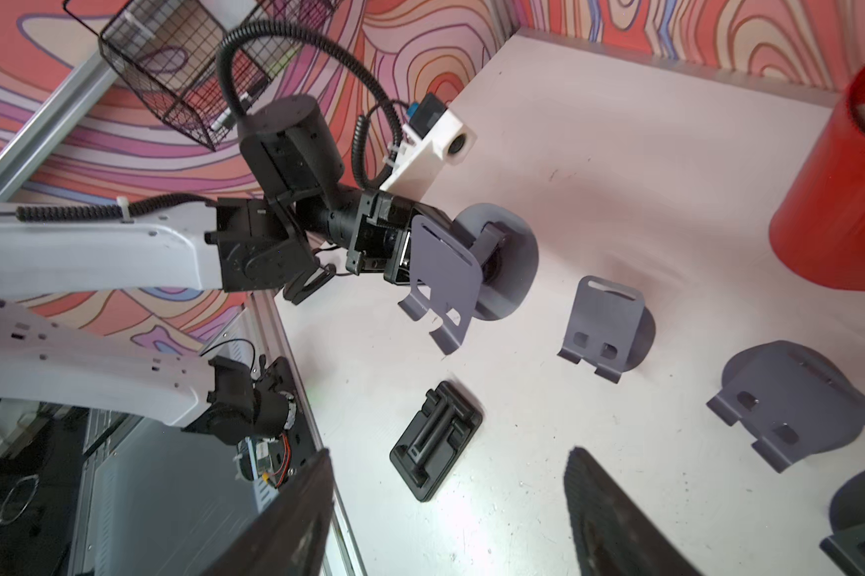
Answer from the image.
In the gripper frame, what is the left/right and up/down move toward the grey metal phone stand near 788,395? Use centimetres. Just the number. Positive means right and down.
(+24.0, +8.9)
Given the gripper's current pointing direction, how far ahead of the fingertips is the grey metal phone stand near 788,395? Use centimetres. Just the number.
11.8
